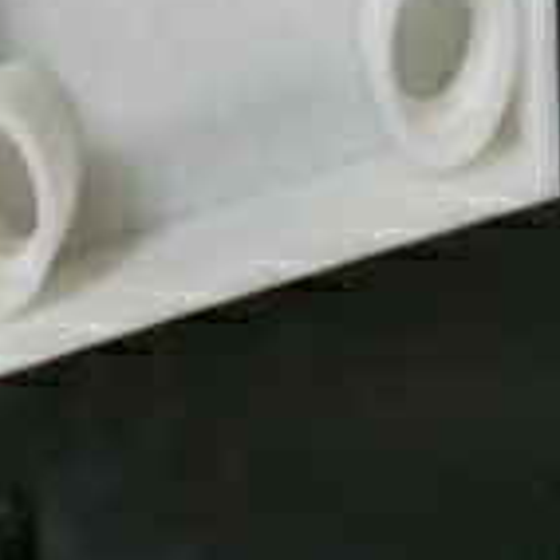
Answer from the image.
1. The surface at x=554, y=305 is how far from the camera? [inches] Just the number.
7.6
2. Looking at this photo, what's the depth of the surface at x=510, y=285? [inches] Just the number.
7.5
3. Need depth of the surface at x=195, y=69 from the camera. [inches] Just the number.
6.6
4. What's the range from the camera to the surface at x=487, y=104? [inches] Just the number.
5.8
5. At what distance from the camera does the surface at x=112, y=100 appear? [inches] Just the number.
6.7
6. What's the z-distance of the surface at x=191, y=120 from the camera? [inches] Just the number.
6.8
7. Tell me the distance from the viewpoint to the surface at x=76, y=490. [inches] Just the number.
7.9
